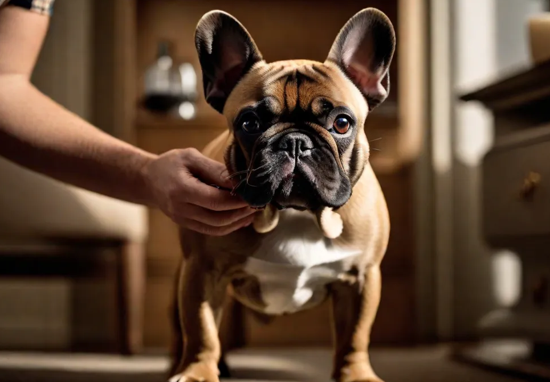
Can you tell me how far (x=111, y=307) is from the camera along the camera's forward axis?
1950mm

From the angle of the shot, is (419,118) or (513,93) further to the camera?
(419,118)

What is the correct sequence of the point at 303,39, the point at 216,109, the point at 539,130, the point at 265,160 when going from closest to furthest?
the point at 265,160 < the point at 216,109 < the point at 539,130 < the point at 303,39

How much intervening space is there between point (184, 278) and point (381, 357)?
0.60 metres

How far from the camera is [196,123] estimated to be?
170 centimetres

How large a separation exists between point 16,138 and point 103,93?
44.9 inches

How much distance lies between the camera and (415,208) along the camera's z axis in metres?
1.84

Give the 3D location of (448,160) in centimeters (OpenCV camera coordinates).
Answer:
(53, -9, 189)

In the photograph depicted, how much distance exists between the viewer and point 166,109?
1.86 metres

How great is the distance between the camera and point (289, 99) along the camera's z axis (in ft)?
1.97

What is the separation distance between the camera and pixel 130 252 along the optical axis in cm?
156

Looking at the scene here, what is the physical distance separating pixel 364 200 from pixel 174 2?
1398 mm

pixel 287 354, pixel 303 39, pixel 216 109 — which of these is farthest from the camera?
pixel 303 39

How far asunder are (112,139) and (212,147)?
0.12 m

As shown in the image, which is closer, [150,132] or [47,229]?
[47,229]

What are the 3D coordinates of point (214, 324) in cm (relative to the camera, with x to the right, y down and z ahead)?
(-7, 15, 69)

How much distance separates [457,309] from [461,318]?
0.03m

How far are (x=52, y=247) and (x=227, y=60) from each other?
1129 mm

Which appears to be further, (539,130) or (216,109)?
(539,130)

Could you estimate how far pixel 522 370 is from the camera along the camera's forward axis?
3.15ft

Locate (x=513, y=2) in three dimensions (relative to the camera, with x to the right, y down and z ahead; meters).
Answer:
(0.74, -0.58, 1.90)

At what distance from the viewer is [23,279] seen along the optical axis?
75.2 inches

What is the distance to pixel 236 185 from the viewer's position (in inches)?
23.8
